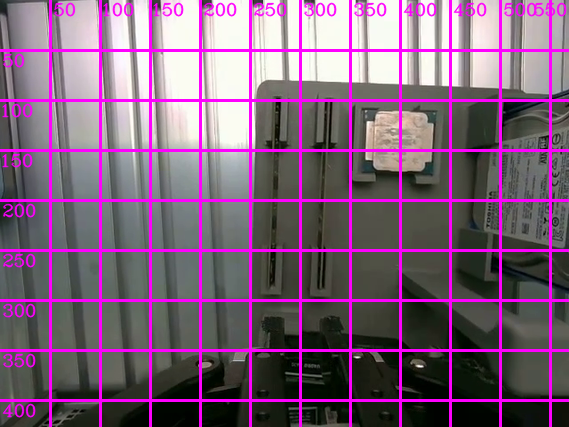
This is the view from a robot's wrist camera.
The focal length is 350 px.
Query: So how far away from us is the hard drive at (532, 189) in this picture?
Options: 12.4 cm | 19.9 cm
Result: 19.9 cm
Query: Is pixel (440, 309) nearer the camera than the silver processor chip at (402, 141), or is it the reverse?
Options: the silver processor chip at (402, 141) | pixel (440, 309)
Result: pixel (440, 309)
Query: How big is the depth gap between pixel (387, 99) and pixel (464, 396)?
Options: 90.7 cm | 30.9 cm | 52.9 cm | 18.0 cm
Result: 18.0 cm
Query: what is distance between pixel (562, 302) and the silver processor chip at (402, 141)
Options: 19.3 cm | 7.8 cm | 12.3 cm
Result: 19.3 cm
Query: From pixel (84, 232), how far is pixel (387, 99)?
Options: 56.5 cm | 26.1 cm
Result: 26.1 cm
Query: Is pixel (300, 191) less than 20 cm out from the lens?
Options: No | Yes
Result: No
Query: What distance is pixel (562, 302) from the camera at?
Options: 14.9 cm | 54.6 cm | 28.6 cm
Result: 28.6 cm
